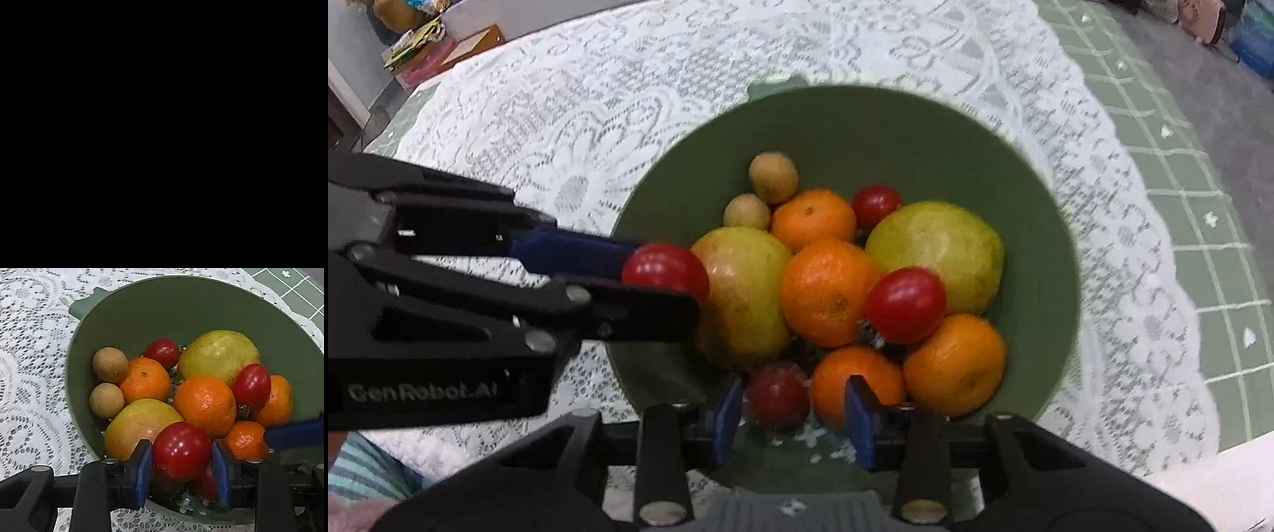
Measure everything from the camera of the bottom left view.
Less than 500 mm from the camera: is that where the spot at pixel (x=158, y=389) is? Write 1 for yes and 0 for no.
1
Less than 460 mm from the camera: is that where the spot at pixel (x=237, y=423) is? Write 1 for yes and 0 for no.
1
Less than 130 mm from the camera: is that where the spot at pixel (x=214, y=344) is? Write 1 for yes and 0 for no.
0
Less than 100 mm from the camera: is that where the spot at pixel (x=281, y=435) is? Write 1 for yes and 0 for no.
0
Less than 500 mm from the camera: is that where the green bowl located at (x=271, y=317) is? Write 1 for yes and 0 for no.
1
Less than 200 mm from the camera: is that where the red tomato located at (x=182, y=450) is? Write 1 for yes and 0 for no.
1
